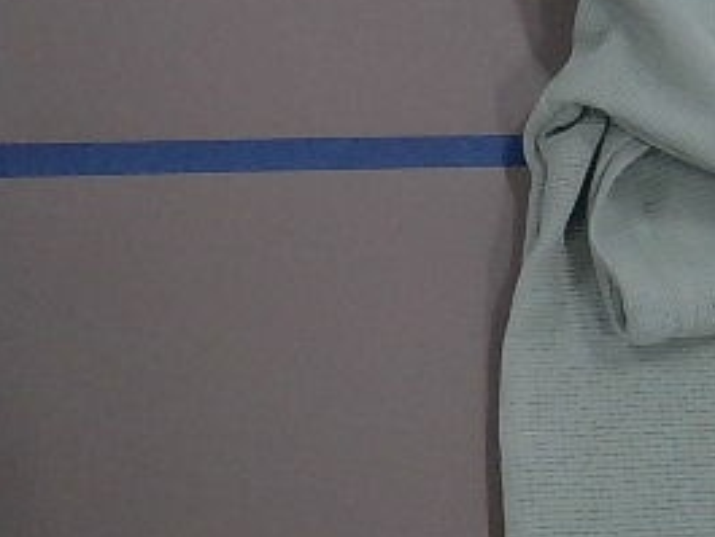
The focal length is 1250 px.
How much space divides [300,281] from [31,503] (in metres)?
0.094

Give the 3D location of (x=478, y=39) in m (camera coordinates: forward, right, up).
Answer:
(0.383, 0.037, 0.069)

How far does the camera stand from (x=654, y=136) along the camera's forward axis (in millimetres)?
368

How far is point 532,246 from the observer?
362mm

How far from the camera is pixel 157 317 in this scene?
347 millimetres

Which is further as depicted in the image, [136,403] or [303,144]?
[303,144]

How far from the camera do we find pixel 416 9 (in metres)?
0.383

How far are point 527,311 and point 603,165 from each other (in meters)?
0.050

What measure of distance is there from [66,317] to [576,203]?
0.149 m

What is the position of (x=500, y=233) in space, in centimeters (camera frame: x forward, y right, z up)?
(36.6, 4.2, 1.0)

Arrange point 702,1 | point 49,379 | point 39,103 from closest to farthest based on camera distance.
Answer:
point 49,379, point 39,103, point 702,1

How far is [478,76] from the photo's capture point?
379 mm

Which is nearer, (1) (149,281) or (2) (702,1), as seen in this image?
(1) (149,281)

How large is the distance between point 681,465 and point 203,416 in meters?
0.134

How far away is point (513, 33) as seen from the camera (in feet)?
1.262

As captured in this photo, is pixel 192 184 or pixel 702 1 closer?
pixel 192 184

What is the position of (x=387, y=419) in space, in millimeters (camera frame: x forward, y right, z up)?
(346, 8, -42)

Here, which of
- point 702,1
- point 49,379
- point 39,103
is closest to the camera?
point 49,379

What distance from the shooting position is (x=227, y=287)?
0.352 meters

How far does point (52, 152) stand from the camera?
35.7 centimetres

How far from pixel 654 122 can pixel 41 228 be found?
0.586 feet

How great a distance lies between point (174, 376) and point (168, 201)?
0.166ft

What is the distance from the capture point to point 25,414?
0.335 metres
